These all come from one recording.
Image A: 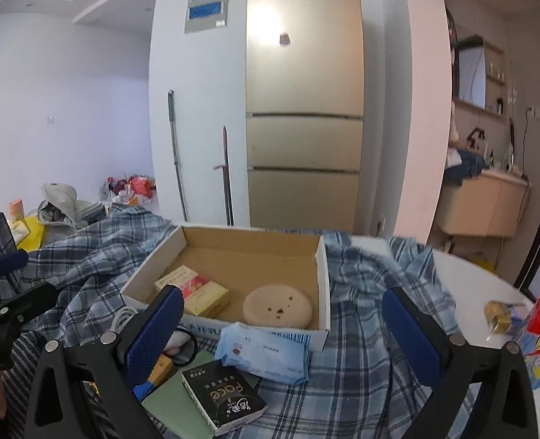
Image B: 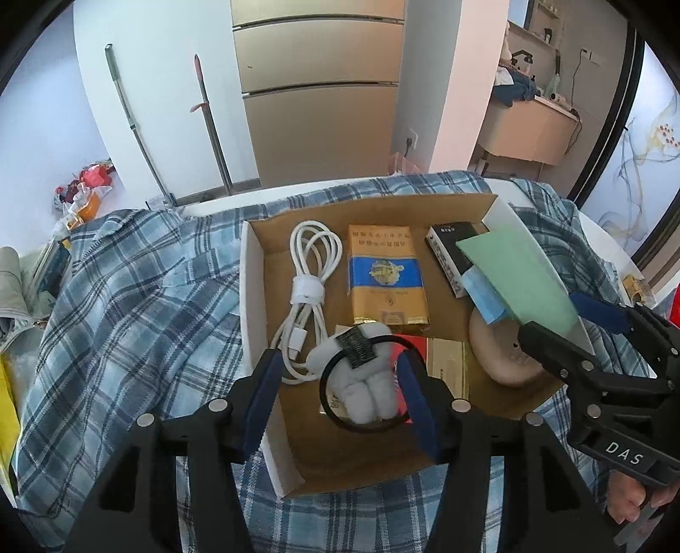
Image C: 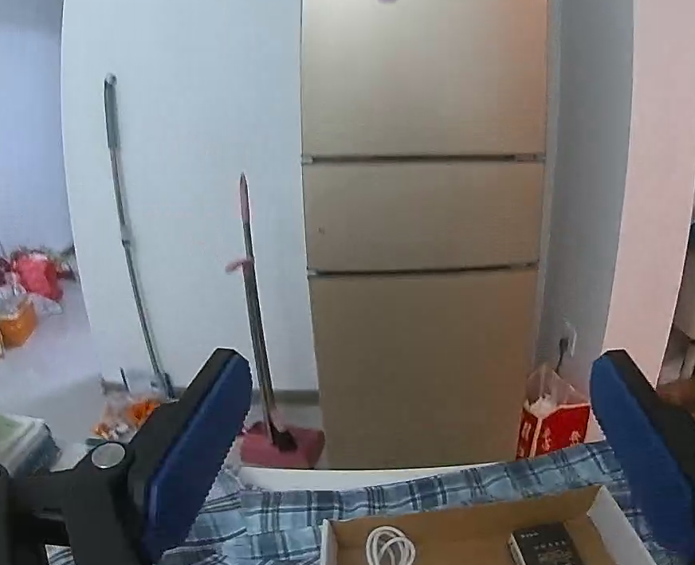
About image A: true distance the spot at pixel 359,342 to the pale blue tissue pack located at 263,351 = 0.111 metres
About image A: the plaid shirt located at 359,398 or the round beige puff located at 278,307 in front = the plaid shirt
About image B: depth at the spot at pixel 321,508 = 0.114 metres
